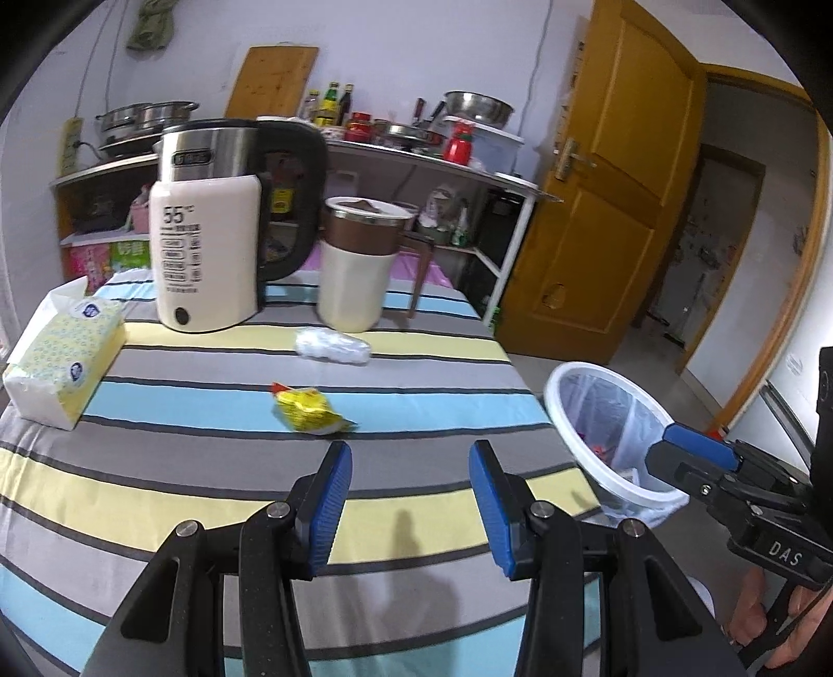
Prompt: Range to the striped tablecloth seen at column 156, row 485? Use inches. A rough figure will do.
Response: roughly 6 inches

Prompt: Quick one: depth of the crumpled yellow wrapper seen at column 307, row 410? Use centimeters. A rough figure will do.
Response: roughly 21 centimeters

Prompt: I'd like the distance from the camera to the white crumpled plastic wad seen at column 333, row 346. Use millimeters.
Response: roughly 294 millimeters

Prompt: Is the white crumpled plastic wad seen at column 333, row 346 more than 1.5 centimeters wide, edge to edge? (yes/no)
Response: yes

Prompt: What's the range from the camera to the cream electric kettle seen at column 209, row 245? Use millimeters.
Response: roughly 244 millimeters

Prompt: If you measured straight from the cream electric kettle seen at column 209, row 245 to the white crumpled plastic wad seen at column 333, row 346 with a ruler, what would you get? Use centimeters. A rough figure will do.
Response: roughly 16 centimeters

